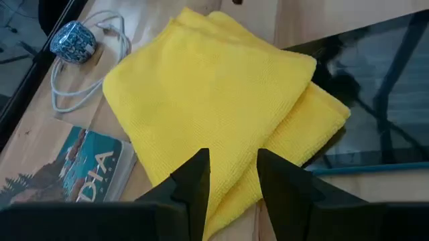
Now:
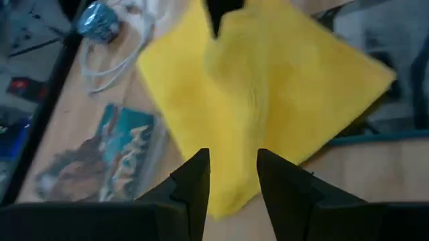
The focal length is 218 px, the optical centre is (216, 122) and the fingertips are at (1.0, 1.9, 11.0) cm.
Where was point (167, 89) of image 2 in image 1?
[135, 110]
